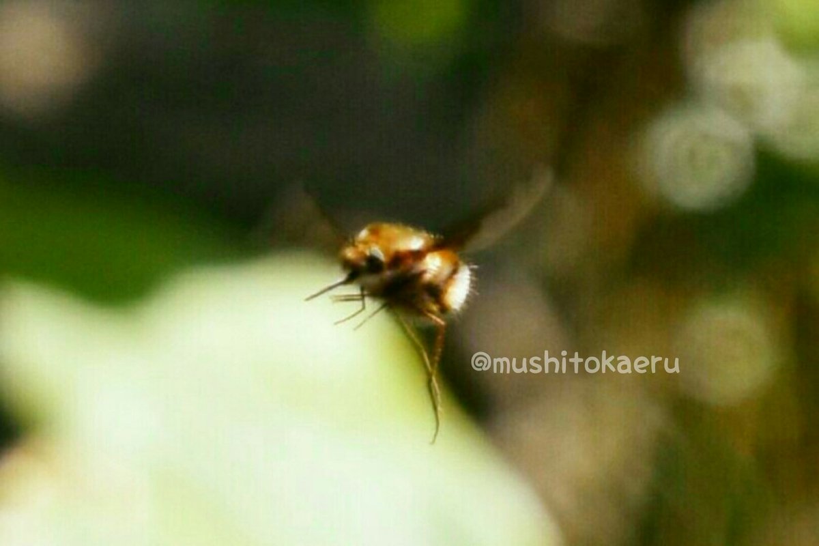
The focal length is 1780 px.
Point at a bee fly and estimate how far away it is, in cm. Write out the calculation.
Location: (426, 271)
Edges: (337, 323), (549, 176)
Span in the image = √((549 − 337)² + (323 − 176)²) = 258 px
Real span ≈ 1.5 cm
Depth = focal length × real span ÷ span in the image = 1780 × 1.5 ÷ 258 = 10.3 cm
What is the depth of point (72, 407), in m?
0.138
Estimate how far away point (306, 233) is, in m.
0.110
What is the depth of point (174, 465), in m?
0.135
